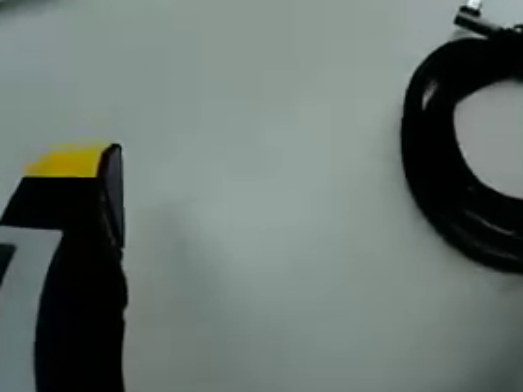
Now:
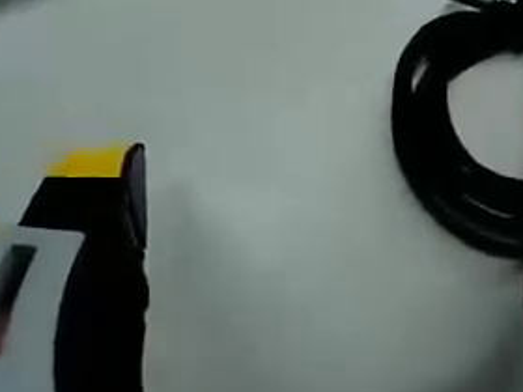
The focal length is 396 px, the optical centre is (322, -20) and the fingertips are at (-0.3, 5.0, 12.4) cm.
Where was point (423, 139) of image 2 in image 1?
[431, 160]
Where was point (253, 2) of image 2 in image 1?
[268, 20]
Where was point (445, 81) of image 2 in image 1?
[452, 103]
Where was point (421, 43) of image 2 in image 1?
[430, 68]
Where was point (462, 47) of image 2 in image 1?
[469, 72]
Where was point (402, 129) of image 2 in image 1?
[411, 149]
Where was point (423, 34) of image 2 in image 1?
[432, 59]
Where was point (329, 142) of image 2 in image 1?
[339, 159]
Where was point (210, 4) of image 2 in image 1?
[225, 20]
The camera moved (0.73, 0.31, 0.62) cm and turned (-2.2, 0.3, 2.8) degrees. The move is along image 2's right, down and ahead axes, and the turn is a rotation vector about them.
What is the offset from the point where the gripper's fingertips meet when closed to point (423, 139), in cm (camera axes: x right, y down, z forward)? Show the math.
Same point in image 1: (431, 160)
Lens distortion: too large to triangulate
Estimated depth ≈ 13.4 cm
Right of the camera ≈ 3.7 cm
Down from the camera ≈ 5.9 cm
From the fingertips = (right, down, depth) − fingertips = (3.7, 5.9, 13.4) − (-0.3, 5.0, 12.4) = (4.0, 0.9, 1.0) cm
Is that point where the fingertips would close? maybe
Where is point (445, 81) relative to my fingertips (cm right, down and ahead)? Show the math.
Same point in image 1: (452, 103)
Lens distortion: too large to triangulate
Estimated depth ≈ 15.4 cm
Right of the camera ≈ 5.1 cm
Down from the camera ≈ 4.2 cm
From the fingertips = (right, down, depth) − fingertips = (5.1, 4.2, 15.4) − (-0.3, 5.0, 12.4) = (5.4, -0.8, 3.0) cm
Is that point where the fingertips would close? no
